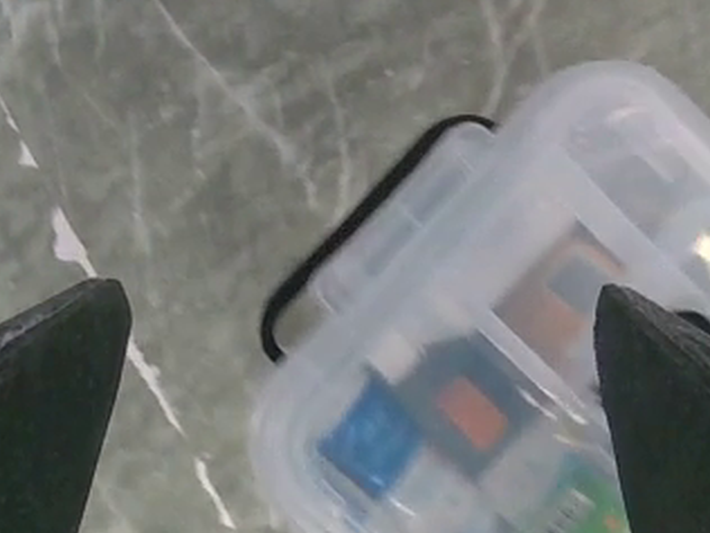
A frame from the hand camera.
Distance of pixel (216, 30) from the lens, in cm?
36.2 centimetres or so.
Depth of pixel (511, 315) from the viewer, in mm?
247 millimetres or so.
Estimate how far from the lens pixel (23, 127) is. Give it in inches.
Somewhere near 13.7 inches.
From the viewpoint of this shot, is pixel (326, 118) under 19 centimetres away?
Nope
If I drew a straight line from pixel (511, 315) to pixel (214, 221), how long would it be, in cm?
~15.5 centimetres
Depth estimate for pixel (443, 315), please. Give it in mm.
Close to 243 millimetres.
